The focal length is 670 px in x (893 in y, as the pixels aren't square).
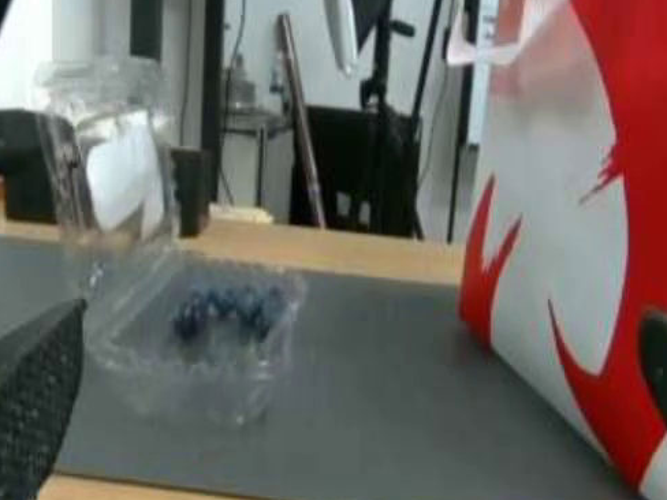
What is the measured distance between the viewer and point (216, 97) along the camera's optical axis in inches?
59.24

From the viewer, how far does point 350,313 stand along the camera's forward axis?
1.789ft

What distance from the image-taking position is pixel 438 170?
275.7 cm

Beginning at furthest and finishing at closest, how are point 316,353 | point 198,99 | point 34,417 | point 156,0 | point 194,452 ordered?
point 198,99 > point 156,0 > point 316,353 > point 194,452 > point 34,417

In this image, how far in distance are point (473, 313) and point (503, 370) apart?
53 millimetres

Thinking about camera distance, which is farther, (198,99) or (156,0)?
(198,99)

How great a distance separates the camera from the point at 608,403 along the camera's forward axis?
324 mm

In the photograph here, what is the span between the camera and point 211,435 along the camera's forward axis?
32.6 cm

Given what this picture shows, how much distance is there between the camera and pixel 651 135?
0.980ft

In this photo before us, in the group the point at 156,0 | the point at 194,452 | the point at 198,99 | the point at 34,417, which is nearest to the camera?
the point at 34,417

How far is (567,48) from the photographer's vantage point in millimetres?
350

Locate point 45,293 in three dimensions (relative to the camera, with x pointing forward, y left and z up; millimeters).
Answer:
(506, 224, -25)

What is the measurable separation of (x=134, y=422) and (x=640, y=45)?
0.895 feet

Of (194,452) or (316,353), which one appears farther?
(316,353)

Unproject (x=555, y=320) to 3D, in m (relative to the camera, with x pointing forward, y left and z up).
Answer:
(0.371, -0.122, -0.030)

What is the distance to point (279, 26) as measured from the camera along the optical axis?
8.907 ft

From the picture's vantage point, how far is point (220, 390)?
1.105 ft

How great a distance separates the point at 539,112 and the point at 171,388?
0.763ft

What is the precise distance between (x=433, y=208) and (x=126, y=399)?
2.498m

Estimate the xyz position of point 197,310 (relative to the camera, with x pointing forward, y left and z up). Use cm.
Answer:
(44.1, 9.1, -3.1)

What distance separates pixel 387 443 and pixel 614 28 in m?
0.184

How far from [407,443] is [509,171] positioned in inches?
6.27
